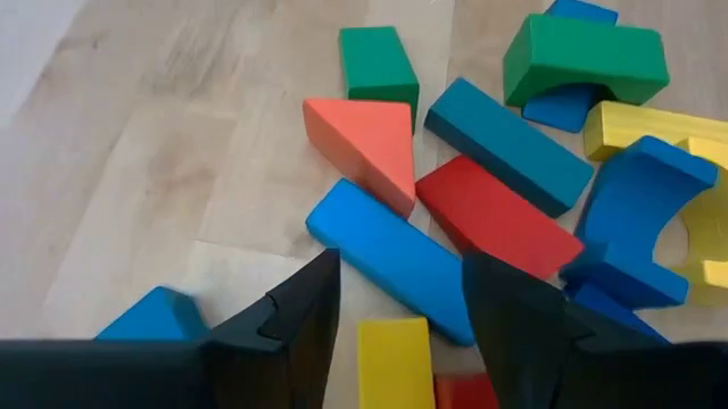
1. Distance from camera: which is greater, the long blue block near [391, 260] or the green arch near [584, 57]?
The green arch
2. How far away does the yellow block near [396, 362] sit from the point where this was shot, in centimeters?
12.1 centimeters
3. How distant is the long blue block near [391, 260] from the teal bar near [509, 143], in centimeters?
7.3 centimeters
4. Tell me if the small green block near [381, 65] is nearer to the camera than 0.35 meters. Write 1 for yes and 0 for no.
1
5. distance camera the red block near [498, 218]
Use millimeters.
143 millimeters
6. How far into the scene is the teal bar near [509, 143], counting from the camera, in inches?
6.2 inches
